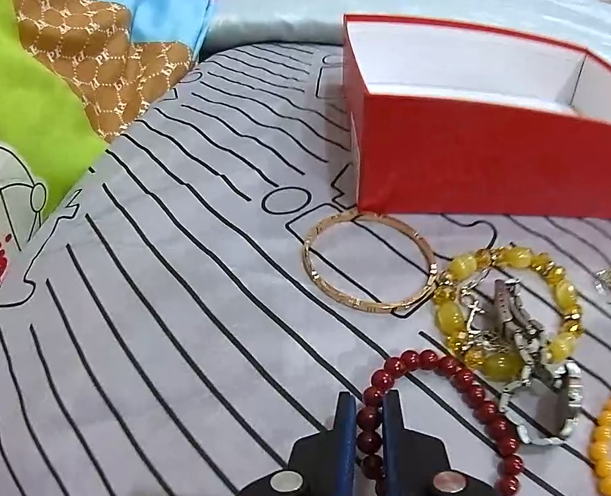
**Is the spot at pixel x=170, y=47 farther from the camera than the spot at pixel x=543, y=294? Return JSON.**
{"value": true}

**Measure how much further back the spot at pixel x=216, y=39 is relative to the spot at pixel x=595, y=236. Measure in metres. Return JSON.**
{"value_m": 0.237}

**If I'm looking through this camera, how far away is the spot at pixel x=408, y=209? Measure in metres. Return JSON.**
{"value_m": 0.204}

